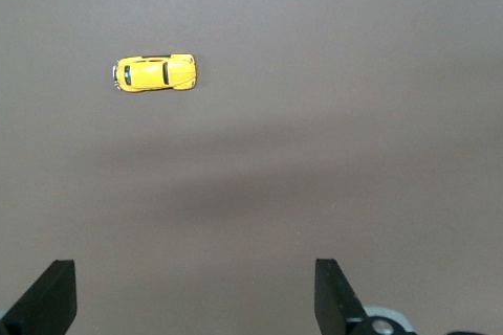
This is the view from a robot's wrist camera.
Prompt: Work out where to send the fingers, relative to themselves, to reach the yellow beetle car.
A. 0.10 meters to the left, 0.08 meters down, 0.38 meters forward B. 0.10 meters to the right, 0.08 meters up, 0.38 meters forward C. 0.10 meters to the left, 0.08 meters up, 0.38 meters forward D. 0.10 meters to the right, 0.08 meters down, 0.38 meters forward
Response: C.

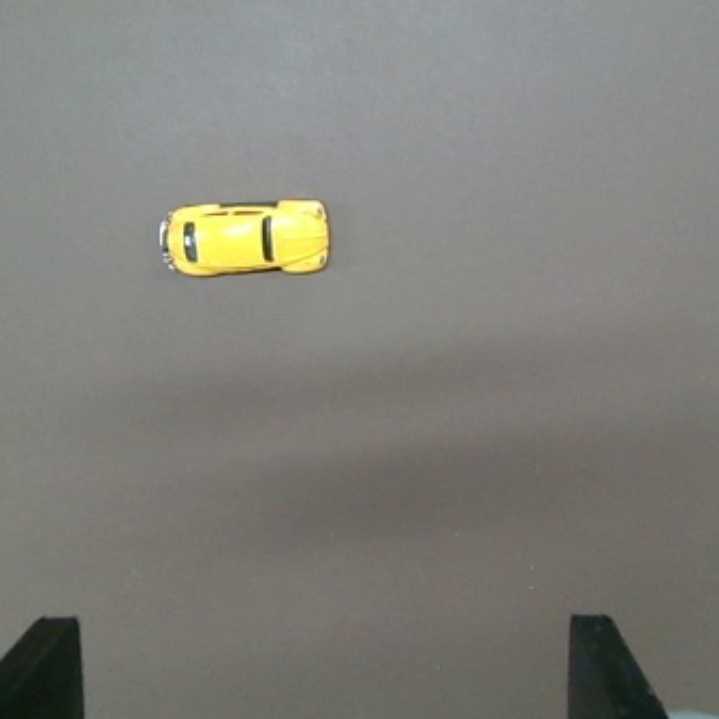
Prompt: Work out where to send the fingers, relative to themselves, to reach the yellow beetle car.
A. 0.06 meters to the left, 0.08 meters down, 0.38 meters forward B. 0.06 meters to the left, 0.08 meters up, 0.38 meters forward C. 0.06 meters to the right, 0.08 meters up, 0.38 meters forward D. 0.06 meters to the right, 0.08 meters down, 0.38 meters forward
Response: B.

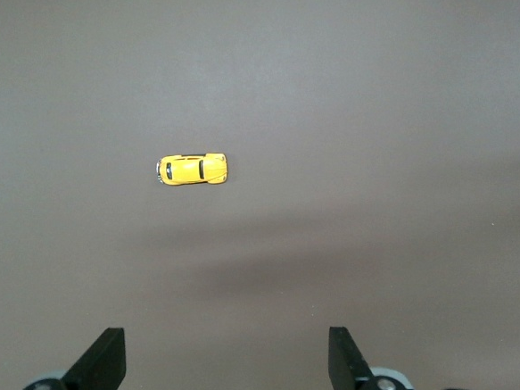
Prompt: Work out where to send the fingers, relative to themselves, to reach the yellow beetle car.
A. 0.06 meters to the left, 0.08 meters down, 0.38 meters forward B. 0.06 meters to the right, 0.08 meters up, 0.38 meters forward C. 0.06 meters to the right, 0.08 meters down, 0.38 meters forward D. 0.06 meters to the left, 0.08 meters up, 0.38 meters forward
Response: D.

